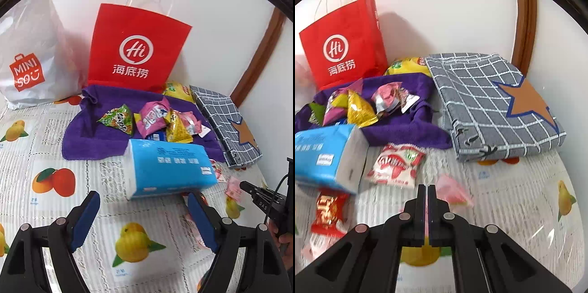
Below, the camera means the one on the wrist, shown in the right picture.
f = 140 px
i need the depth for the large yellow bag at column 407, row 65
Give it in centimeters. 32.8 cm
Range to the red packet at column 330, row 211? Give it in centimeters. 12.9 cm
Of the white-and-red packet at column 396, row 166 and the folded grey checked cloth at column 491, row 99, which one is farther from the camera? the folded grey checked cloth
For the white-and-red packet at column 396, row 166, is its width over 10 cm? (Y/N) N
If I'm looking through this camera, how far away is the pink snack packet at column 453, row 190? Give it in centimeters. 16.4 cm
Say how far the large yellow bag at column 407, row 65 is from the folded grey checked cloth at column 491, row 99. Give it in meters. 0.240 m
